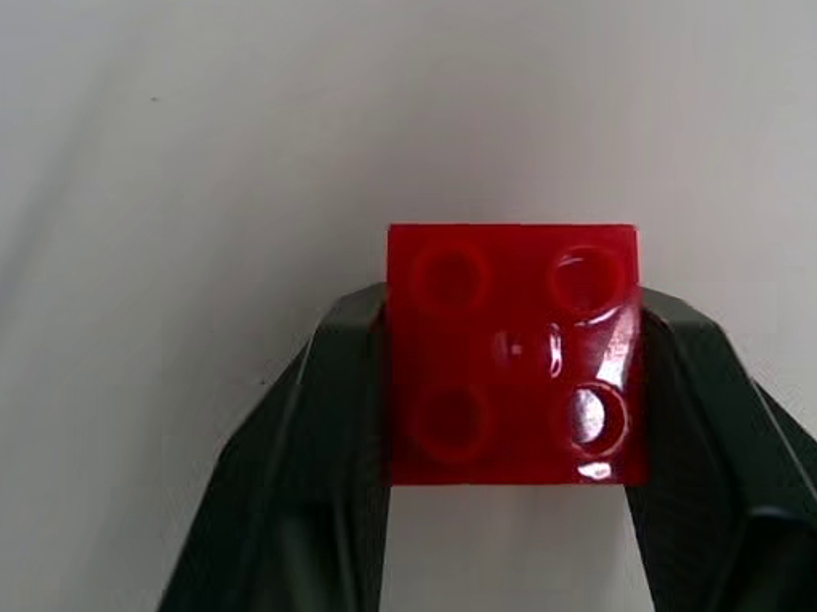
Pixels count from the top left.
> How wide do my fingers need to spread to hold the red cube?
3.1 centimeters
